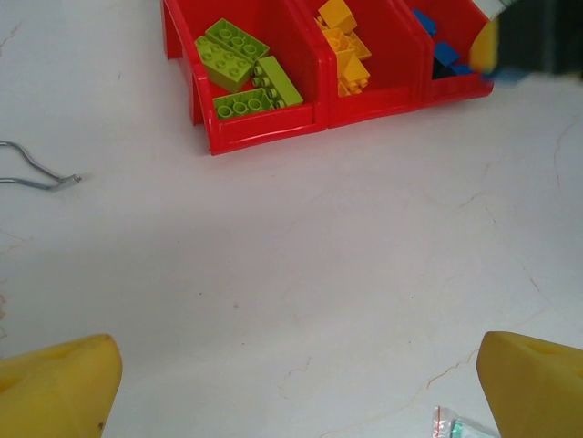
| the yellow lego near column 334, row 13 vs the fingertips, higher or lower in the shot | higher |
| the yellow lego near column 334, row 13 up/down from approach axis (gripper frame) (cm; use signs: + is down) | -10.8 |
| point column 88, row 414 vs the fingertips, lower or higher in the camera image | lower |
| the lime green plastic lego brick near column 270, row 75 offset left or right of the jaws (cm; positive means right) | -2.6 |
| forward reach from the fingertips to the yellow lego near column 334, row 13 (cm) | 40.8 |
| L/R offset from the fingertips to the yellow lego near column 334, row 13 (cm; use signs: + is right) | +4.5 |
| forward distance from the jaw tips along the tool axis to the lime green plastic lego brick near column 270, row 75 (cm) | 31.3 |
